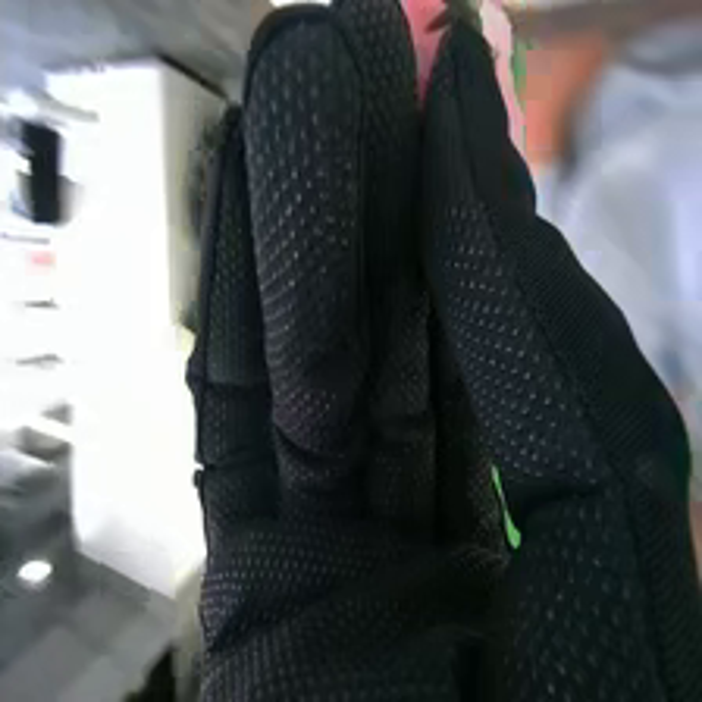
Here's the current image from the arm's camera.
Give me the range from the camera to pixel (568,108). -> 52.3 cm.
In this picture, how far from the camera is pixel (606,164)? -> 50.9 cm.
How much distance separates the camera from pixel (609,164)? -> 50.7 cm.
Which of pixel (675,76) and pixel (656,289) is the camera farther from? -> Pixel (656,289).
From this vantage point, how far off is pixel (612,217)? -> 51.8 cm.
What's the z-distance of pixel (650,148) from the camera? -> 48.2 cm.
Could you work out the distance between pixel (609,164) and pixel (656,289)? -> 13.8 cm.
